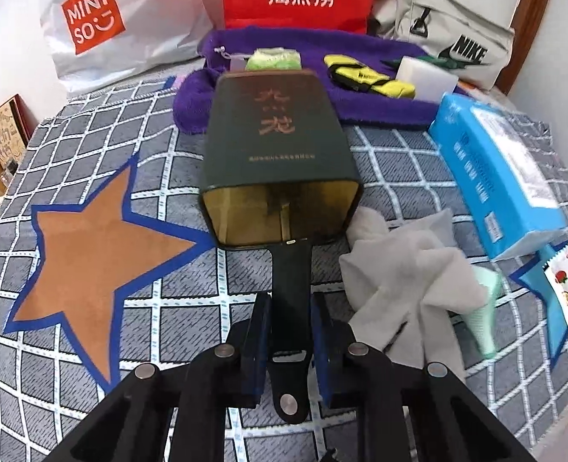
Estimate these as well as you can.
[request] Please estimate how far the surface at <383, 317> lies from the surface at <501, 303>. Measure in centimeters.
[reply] 12.1 cm
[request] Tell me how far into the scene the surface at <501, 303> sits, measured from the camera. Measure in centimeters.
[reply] 14.5 cm
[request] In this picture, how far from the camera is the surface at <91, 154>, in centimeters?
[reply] 20.2 cm
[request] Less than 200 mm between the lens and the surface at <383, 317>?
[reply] yes
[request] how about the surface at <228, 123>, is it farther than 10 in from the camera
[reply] no
